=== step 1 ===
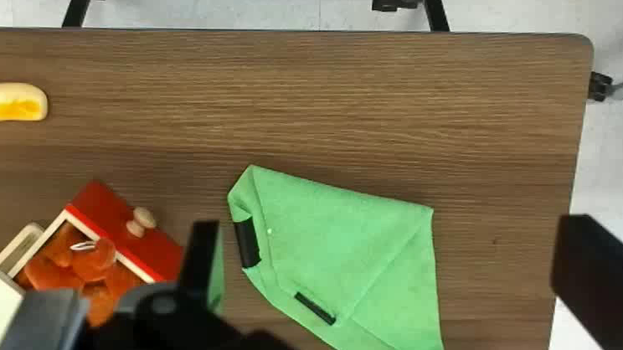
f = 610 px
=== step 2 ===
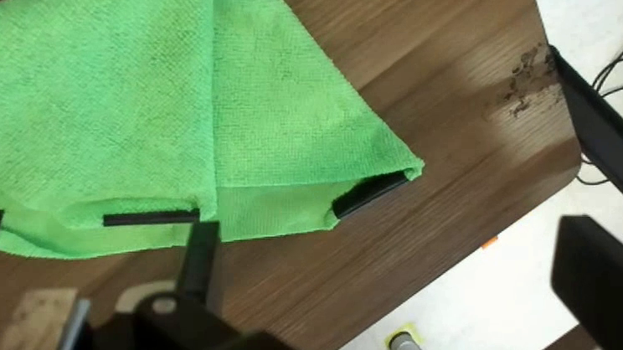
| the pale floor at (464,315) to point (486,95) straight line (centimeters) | 123.7 |
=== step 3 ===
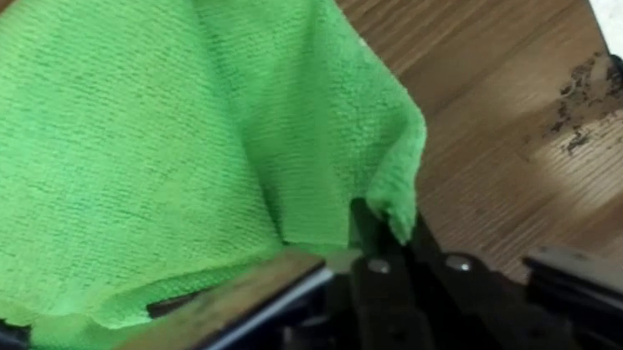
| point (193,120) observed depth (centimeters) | 21.5 |
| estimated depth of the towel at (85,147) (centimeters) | 20.9 |
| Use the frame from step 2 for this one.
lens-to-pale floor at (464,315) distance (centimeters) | 152.1 |
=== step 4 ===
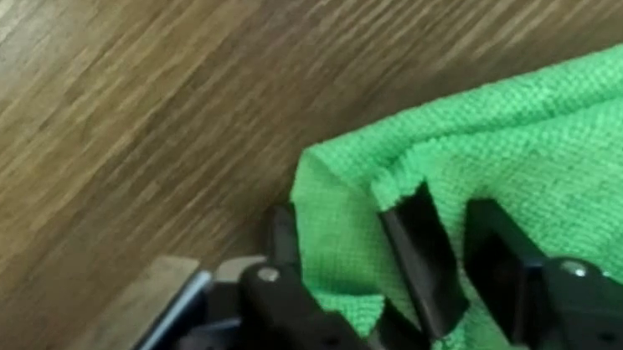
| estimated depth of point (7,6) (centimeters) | 14.9 |
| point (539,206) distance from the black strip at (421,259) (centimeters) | 3.2 |
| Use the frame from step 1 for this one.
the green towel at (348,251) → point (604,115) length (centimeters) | 100.7 |
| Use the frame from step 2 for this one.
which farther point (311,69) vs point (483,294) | point (483,294) |
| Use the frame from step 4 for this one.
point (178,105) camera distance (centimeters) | 16.3 |
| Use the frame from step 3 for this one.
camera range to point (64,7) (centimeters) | 18.7 |
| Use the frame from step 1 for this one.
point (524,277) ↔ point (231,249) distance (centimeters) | 29.4 |
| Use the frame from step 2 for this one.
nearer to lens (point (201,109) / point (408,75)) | point (201,109) |
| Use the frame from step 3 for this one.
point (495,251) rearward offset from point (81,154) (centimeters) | 9.5 |
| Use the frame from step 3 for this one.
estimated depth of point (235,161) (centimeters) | 22.5 |
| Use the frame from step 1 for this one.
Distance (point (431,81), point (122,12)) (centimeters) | 91.3 |
